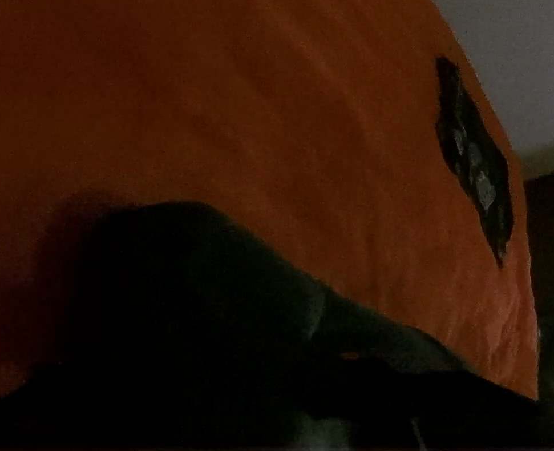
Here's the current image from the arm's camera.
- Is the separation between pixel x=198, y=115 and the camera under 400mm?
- yep
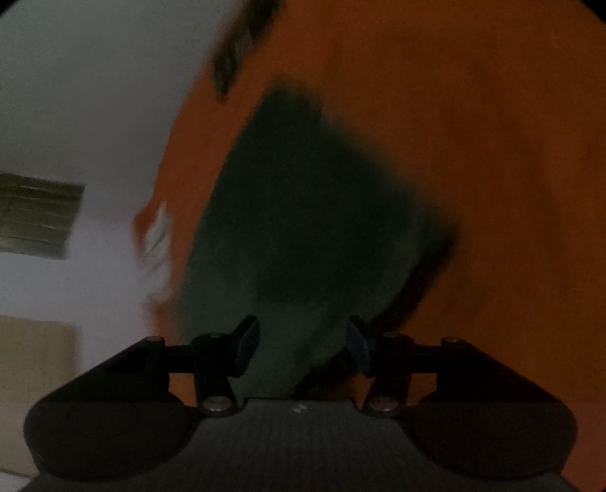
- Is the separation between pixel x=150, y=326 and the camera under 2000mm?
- yep
